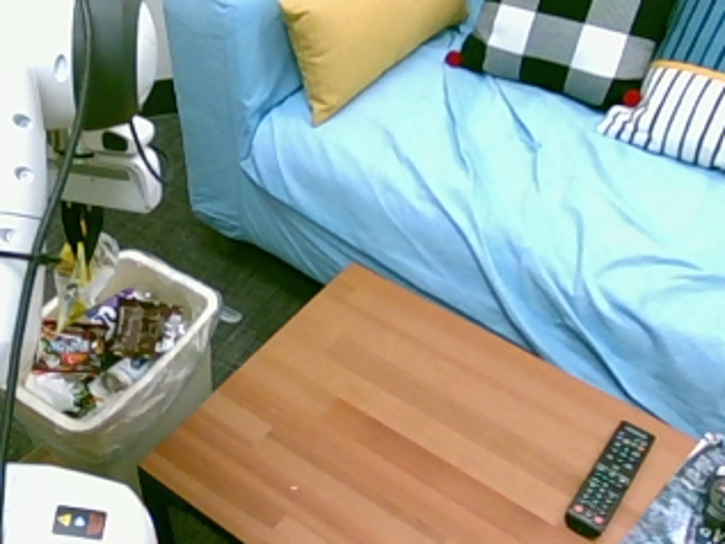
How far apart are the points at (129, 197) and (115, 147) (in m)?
0.071
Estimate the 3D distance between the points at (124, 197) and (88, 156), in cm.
6.6
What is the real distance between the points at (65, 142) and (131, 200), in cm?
10.5
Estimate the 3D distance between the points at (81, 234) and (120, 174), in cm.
11.1
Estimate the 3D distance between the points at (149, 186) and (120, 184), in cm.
4.0
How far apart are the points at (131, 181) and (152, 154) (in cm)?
4.4
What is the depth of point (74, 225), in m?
1.145
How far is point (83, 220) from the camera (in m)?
1.138
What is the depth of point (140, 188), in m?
1.084
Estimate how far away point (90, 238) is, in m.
1.149
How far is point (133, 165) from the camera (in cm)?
106.5
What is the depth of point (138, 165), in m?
1.065
